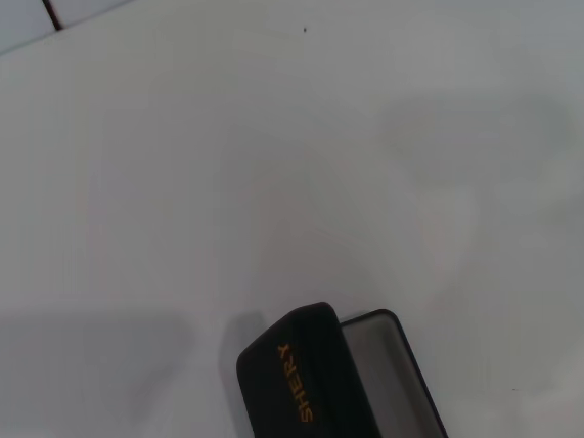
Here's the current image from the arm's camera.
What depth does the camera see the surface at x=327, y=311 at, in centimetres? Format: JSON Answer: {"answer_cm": 23.0}
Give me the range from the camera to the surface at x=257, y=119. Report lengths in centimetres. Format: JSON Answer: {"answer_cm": 34.9}
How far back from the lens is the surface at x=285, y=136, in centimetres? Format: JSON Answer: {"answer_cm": 34.6}
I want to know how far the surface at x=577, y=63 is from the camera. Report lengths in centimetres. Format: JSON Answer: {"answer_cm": 37.3}
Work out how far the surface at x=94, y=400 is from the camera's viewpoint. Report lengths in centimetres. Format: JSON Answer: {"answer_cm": 28.8}
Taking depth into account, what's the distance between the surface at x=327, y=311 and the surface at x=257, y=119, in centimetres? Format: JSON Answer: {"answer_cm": 15.2}
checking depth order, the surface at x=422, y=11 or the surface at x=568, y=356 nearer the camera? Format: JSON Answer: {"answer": "surface at x=568, y=356"}
